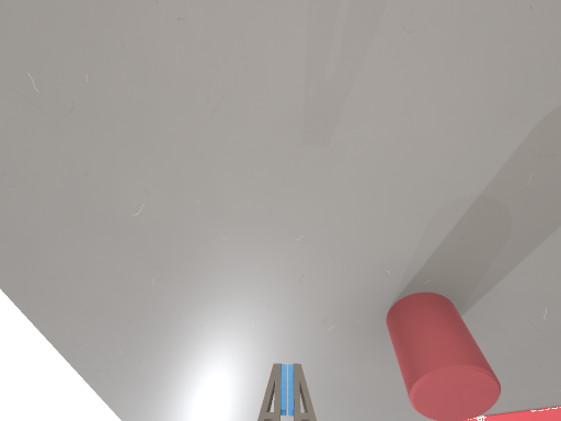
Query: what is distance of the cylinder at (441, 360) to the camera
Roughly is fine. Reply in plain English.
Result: Roughly 15 centimetres from the viewpoint.
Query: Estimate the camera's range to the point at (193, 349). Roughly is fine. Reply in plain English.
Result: Around 23 centimetres.
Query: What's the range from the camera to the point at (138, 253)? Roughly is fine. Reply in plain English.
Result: 20 centimetres, roughly.
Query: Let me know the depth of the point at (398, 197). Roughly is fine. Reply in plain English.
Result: I'd estimate 17 centimetres.
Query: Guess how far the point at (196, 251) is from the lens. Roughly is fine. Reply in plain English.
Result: The point at (196, 251) sits about 19 centimetres away.
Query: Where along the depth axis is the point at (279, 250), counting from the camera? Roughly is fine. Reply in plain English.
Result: Depth: 19 centimetres.
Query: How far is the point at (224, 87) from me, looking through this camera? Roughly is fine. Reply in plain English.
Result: Looks like 15 centimetres.
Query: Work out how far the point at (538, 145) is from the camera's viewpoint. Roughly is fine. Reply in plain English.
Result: Maybe 15 centimetres.
